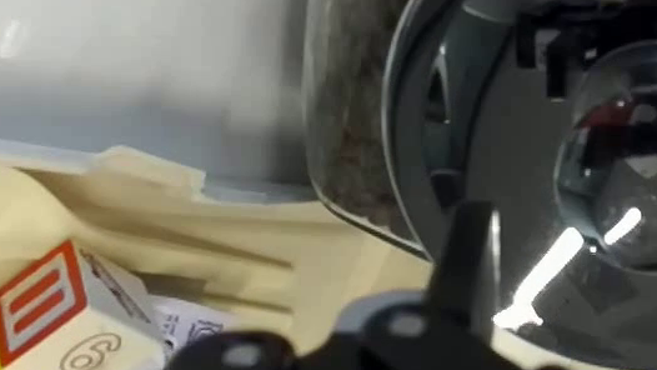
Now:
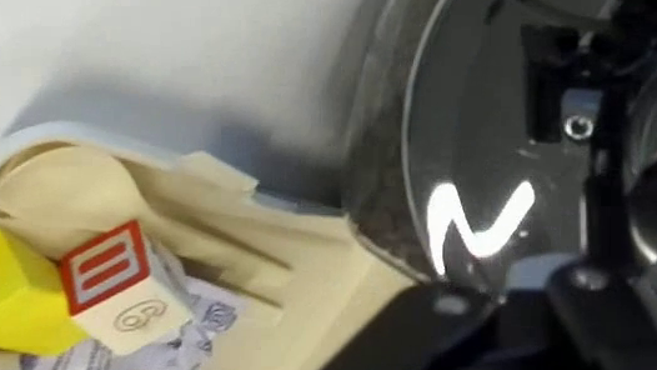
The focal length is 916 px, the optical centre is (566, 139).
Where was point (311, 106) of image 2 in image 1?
[267, 69]
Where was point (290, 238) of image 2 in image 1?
[277, 232]
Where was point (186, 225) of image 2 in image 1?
[142, 236]
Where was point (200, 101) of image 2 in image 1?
[125, 86]
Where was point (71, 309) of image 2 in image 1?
[2, 359]
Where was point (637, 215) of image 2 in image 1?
moved
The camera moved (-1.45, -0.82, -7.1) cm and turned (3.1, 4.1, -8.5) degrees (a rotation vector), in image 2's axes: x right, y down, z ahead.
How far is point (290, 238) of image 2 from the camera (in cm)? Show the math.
Same point in image 1: (277, 232)
Lens distortion: small
With the camera's turn undone = (277, 232) rotated by (-3.1, -4.1, 8.5) degrees = (187, 235)
Shift in x = 187 - 290 = -103 px
Pixels from centre = 187 - 566 = -379 px
Depth = (focal length * move right - pixels from centre * move ahead) / shift = (916 * (-1.45) - (-379) * (-7.1)) / (-103) = (-1328.2 - 2690.9) / (-103) = -4019.1 / (-103) = 39.0 cm
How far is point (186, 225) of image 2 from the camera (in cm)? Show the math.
Same point in image 1: (142, 236)
Lens distortion: small
With the camera's turn undone = (142, 236) rotated by (-3.1, -4.1, 8.5) degrees = (43, 219)
Shift in x = 43 - 186 = -143 px
Pixels from centre = 43 - 566 = -523 px
Depth = (focal length * move right - pixels from centre * move ahead) / shift = (916 * (-1.45) - (-523) * (-7.1)) / (-143) = (-1328.2 - 3713.3) / (-143) = -5041.5 / (-143) = 35.3 cm
